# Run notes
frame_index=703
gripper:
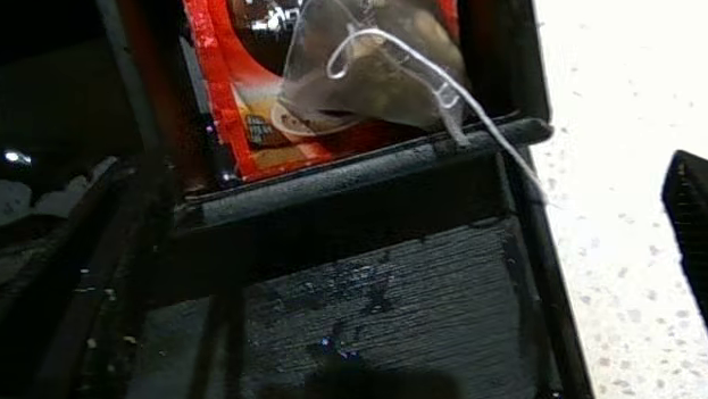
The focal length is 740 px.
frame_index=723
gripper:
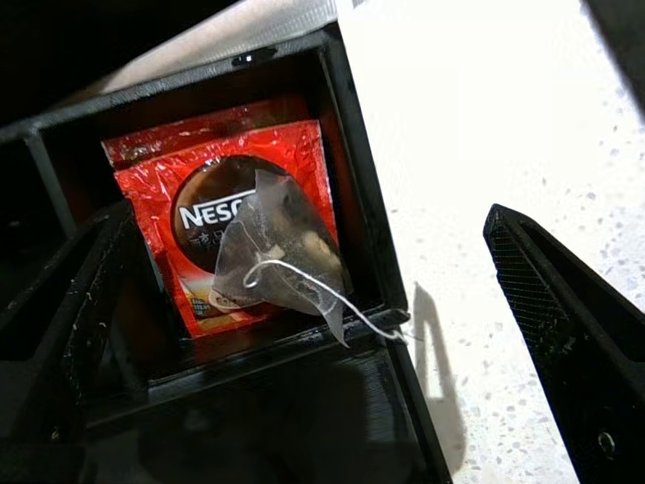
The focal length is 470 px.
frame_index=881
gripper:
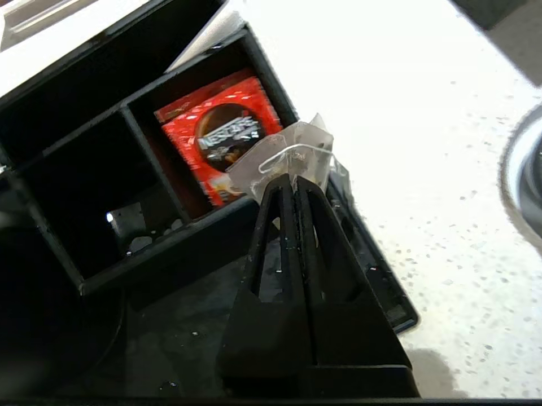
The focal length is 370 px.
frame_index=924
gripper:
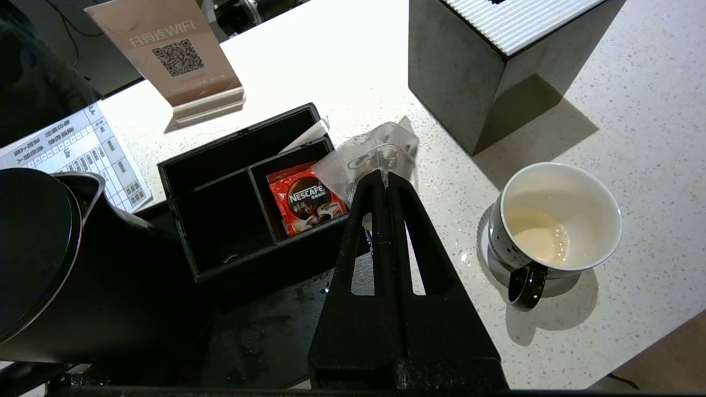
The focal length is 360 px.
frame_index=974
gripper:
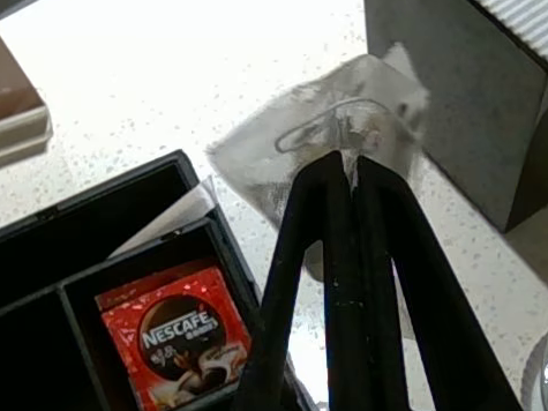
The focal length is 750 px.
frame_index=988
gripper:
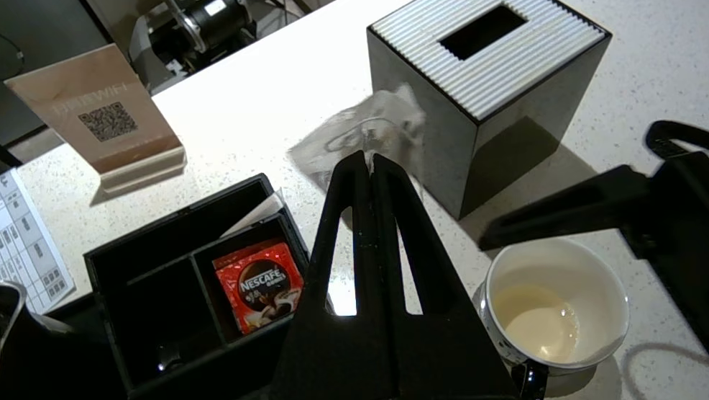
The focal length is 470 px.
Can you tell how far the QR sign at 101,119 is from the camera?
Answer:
Approx. 454 mm.
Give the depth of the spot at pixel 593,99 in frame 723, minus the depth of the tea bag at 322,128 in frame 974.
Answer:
82 mm.
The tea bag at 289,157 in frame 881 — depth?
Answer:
Approx. 145 mm.
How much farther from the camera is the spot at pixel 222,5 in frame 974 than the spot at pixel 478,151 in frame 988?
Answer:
189 mm.
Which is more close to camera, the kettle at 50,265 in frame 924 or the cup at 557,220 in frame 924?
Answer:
The kettle.
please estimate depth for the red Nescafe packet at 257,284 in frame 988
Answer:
Approx. 392 mm.
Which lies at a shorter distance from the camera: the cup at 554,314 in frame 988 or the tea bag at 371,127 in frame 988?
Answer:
The tea bag.
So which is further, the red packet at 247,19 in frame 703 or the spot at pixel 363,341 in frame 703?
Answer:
The spot at pixel 363,341 in frame 703.
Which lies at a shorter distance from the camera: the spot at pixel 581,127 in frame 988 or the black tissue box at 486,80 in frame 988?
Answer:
The black tissue box at 486,80 in frame 988.
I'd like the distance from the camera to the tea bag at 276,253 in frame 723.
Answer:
Approx. 141 mm.
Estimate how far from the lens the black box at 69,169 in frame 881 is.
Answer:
Approx. 228 mm.
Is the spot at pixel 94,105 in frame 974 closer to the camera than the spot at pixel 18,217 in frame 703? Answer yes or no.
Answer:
No.
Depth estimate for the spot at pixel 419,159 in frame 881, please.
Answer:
Approx. 258 mm.
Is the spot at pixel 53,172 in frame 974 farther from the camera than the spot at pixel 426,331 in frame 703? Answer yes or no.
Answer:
Yes.
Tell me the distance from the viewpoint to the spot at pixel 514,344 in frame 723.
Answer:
Approx. 216 mm.
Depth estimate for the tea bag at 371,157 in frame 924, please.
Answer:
Approx. 143 mm.
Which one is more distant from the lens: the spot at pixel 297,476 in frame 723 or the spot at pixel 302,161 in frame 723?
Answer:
The spot at pixel 297,476 in frame 723.
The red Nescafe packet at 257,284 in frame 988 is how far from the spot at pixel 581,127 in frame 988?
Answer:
Approx. 372 mm.
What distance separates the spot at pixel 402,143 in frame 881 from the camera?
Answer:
Approx. 261 mm.
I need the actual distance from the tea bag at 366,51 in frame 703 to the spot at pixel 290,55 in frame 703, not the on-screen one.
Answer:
Approx. 24 mm.
